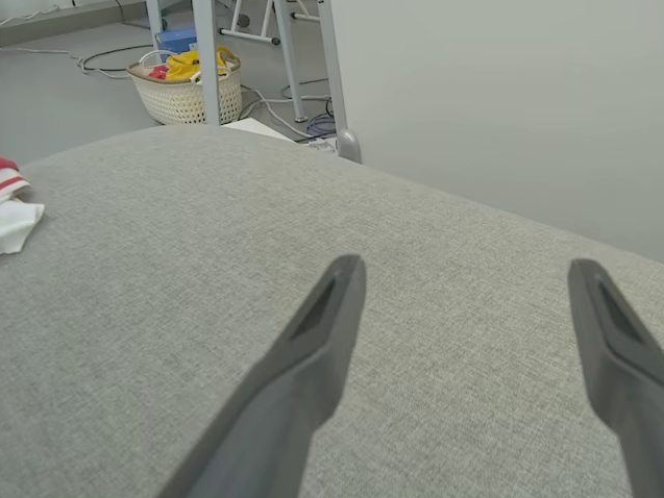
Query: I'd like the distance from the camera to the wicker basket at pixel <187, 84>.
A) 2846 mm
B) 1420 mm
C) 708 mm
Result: B)
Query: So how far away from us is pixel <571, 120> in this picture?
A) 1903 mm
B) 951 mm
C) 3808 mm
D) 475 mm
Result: D)
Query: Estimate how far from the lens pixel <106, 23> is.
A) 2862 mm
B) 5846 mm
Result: A)
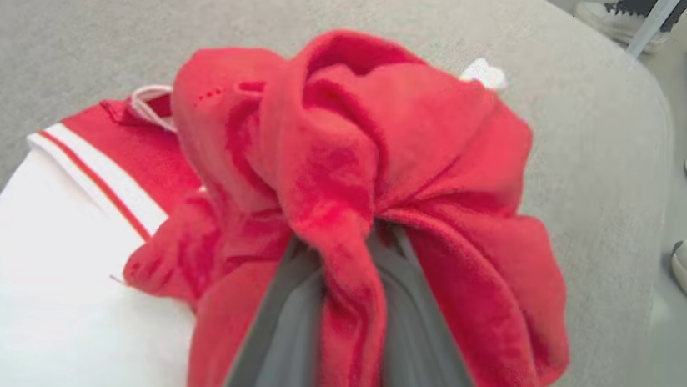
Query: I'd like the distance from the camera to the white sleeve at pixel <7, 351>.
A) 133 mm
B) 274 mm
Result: A)
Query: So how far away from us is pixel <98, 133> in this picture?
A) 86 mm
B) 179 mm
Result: B)
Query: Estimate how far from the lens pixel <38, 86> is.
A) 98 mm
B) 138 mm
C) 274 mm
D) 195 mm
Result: D)
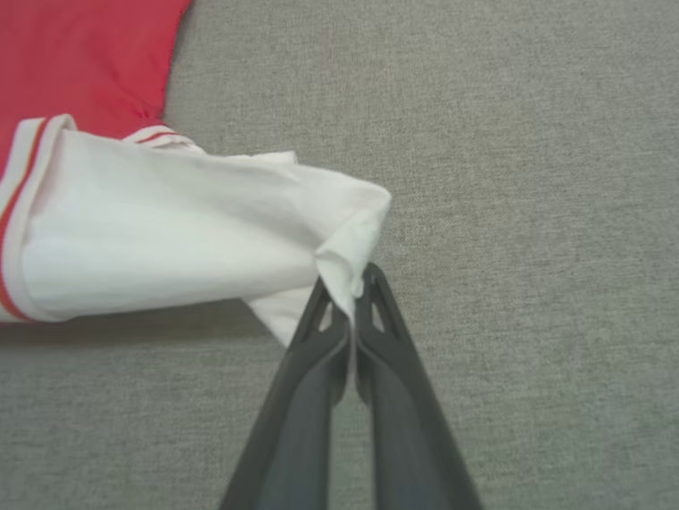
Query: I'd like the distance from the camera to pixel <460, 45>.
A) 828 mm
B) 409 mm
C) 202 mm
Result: C)
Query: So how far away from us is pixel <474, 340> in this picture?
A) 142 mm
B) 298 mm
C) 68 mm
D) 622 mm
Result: A)
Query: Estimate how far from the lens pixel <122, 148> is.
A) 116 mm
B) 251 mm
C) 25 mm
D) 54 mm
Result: A)
